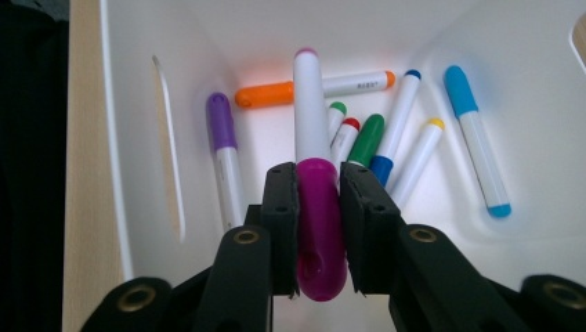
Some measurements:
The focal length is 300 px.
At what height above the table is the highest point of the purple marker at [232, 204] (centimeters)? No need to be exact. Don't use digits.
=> two centimetres
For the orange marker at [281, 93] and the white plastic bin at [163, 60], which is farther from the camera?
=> the orange marker
